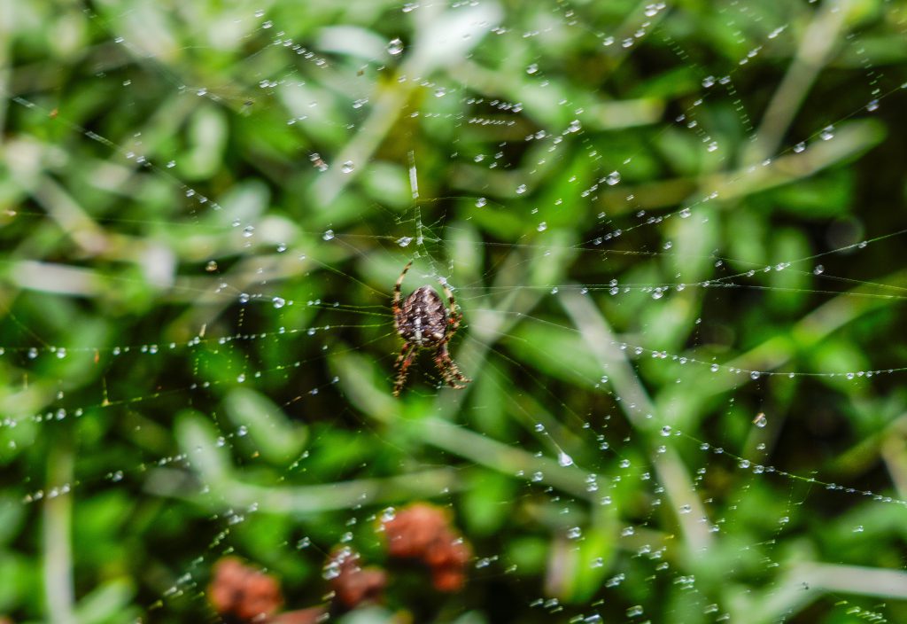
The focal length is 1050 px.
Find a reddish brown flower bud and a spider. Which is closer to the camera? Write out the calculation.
Reddish brown flower bud: pixel (429, 543), depth ≈ 19.9 cm
Spider: pixel (425, 331), depth ≈ 23.1 cm
Depths: 19.9 < 23.1
Answer: reddish brown flower bud
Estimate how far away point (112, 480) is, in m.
0.203
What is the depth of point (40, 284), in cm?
19.5
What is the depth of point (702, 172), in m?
0.198
